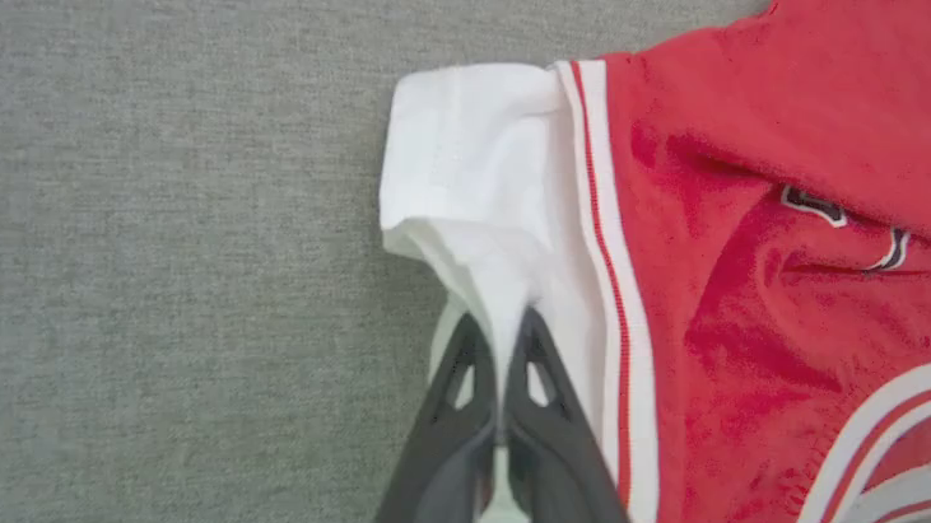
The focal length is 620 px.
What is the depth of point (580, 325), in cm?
16.3
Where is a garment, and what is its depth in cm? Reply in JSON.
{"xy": [853, 224], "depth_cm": 20.0}
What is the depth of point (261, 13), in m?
0.167
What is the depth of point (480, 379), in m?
0.087
